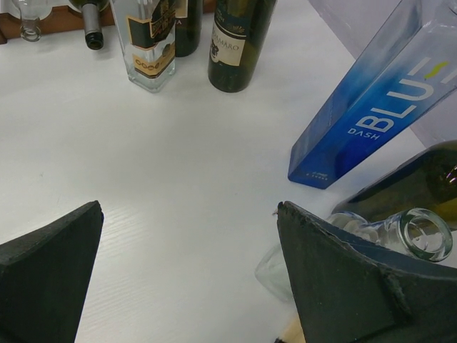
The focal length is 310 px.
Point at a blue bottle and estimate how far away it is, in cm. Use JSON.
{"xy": [376, 100], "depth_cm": 26.3}
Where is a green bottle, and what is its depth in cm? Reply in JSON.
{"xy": [440, 178], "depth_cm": 25.2}
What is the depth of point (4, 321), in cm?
7.2
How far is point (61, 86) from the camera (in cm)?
49.5
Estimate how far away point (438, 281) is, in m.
0.053
